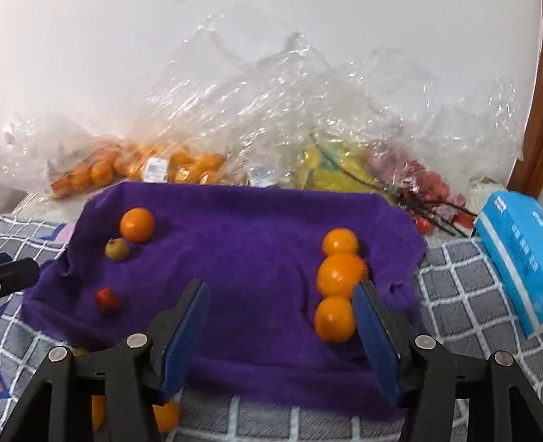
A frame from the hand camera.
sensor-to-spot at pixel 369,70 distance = 0.222 m
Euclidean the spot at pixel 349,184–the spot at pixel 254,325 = 0.195 m
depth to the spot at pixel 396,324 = 0.081 m
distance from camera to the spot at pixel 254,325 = 0.222 m
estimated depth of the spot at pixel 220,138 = 0.378 m
